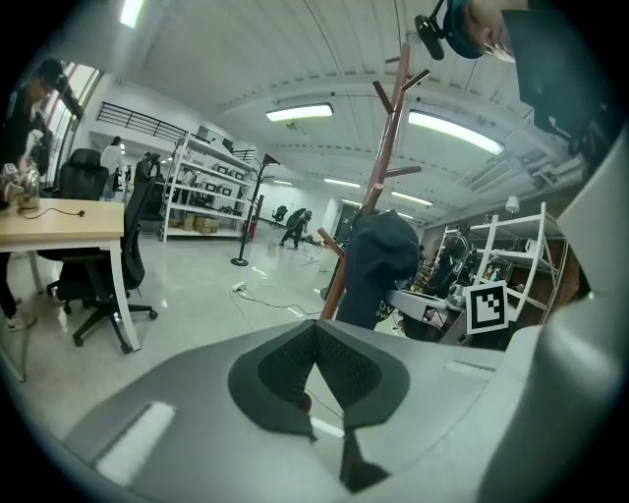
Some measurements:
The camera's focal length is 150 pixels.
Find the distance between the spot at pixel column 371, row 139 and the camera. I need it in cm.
238.3 cm.
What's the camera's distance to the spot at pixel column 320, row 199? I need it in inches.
198.0 in.
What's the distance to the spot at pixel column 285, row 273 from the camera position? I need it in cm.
252.1 cm.
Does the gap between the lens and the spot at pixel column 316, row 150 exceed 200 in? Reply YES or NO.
NO.
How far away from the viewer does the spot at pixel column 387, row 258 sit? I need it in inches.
9.6 in.
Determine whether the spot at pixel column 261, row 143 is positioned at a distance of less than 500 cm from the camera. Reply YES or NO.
YES.
